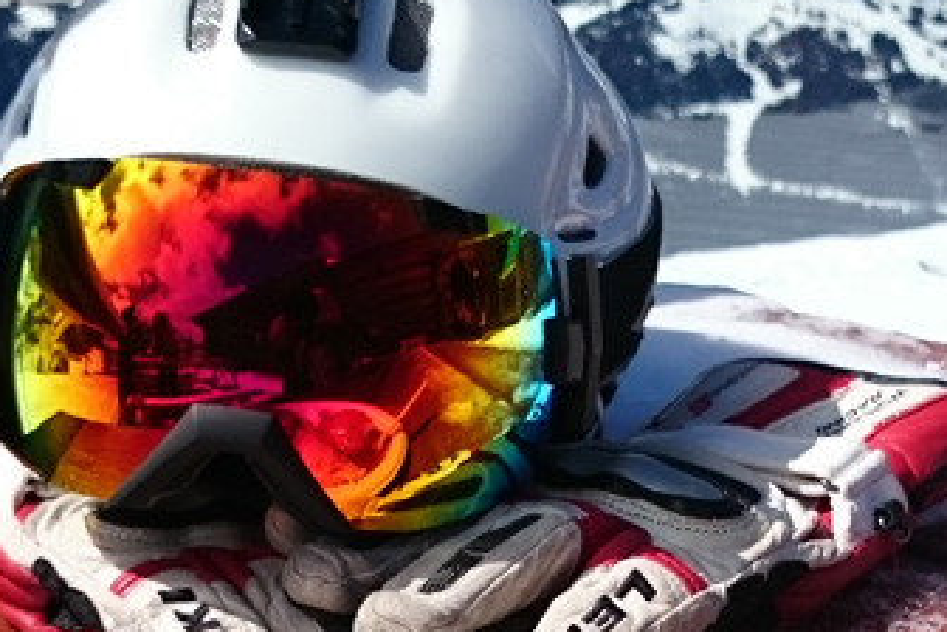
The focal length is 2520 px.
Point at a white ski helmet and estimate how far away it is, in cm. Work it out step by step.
Pixel: (356, 97)
Edge pixels: (80, 7), (655, 198)
Size in the image = √((655 − 80)² + (198 − 7)²) = 606 px
True size ≈ 18.9 cm
Depth = focal length × true size ÷ size in the image = 2520 × 18.9 ÷ 606 = 78.6 cm
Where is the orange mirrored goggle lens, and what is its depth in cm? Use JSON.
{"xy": [263, 328], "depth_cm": 79.6}
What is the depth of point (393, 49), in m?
0.78
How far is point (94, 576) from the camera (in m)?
0.76
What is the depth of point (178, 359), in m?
0.80
